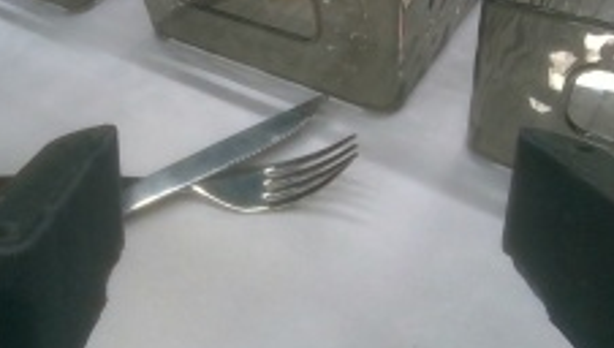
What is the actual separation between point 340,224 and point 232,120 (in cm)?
7.6

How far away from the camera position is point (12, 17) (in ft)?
1.146

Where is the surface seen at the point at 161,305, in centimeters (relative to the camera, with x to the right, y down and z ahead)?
(-5.3, 4.8, 21.6)

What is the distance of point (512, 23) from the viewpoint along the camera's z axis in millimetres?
191

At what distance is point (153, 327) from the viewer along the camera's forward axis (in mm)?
210

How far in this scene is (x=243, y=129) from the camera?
0.270 meters

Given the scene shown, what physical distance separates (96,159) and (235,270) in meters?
0.145

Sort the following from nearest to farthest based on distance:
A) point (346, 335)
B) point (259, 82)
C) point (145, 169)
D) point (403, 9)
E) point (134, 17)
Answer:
point (346, 335) < point (403, 9) < point (145, 169) < point (259, 82) < point (134, 17)

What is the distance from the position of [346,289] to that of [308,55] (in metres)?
0.105

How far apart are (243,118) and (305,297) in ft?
0.317

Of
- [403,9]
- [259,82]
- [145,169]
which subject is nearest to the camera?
[403,9]

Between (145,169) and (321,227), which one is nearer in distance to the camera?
(321,227)

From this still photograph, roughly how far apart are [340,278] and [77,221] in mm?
150

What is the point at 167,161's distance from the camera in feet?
0.856

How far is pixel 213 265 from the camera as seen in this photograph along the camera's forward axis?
0.225 metres

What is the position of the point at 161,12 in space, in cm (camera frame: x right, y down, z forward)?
(-7.7, -8.6, 30.2)

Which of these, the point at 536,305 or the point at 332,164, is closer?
the point at 536,305

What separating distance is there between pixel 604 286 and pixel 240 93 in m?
0.223

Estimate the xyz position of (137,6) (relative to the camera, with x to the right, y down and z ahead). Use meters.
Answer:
(-0.103, -0.101, 0.343)

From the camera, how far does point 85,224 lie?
8.0cm

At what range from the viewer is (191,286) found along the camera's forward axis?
220mm

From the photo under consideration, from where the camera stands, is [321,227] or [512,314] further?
[321,227]

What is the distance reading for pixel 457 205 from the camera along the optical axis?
23.3cm
